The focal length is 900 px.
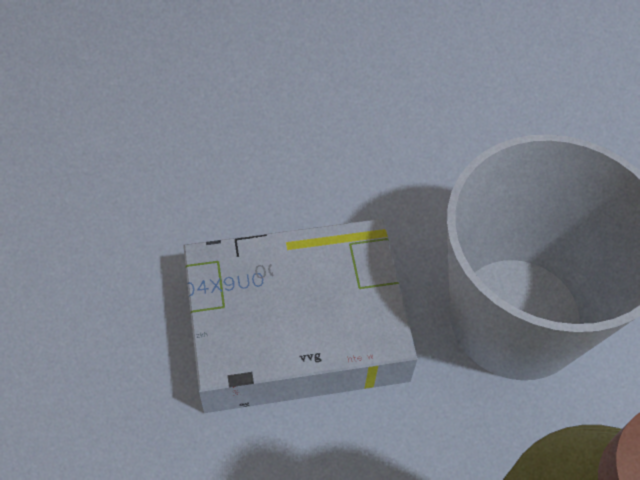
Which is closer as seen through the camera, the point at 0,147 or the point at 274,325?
the point at 274,325

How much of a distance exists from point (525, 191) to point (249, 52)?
6.93 inches

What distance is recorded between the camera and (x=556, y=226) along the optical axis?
385mm

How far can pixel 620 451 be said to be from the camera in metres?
0.18

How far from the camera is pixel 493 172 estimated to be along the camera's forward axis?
13.99 inches

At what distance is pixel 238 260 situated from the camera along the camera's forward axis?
0.38 m

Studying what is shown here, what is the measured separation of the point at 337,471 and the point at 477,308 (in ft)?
0.29

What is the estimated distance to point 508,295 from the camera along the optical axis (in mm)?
398

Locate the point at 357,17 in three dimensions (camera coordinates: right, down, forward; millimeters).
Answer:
(20, -121, 486)

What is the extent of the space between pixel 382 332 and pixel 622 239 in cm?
10.3

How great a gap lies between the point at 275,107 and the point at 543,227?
14.9 centimetres

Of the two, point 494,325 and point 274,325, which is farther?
point 274,325

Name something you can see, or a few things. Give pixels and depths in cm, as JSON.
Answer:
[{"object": "cup", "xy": [542, 253], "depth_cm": 39.9}]

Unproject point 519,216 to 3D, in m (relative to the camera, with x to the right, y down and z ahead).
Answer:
(0.086, -0.010, 0.384)

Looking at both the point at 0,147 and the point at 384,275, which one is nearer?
the point at 384,275

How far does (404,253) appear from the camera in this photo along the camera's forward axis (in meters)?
0.41

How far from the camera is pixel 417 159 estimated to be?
0.44 meters

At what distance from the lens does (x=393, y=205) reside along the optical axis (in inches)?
16.74
